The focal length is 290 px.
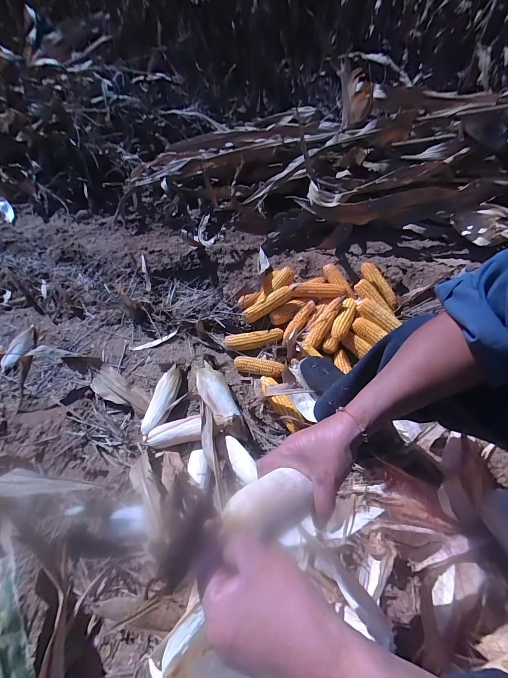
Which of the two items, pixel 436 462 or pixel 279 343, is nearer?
pixel 436 462

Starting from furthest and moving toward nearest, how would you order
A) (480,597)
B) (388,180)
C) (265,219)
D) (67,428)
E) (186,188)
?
(186,188) → (265,219) → (388,180) → (67,428) → (480,597)

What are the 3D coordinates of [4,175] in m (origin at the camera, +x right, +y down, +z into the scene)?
(-1.359, -0.891, 1.589)

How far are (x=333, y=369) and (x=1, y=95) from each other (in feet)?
7.072

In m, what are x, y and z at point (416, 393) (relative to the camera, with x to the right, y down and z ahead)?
(0.175, 0.058, 0.314)

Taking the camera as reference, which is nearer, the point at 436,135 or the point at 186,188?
the point at 436,135

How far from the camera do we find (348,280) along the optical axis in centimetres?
95.1

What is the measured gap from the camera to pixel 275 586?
0.196 meters

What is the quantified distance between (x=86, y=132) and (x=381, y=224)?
4.573ft

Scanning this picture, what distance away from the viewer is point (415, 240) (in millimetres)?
1060

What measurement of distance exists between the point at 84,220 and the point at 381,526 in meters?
1.636

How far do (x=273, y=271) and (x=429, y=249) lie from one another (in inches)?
21.98

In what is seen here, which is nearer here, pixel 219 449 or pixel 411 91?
pixel 219 449

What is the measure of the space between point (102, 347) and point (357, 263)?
0.900 m

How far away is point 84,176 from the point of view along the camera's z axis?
149.6 centimetres

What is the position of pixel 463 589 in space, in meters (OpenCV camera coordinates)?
(0.364, 0.434, 0.506)

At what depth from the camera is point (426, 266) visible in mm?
926

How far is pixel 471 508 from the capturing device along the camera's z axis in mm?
541

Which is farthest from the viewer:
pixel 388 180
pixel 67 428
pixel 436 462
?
pixel 388 180

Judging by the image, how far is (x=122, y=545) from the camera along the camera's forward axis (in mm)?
612

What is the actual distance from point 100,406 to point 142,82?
5.814ft

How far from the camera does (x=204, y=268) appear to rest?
110.5 cm

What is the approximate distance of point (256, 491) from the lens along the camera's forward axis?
0.282m
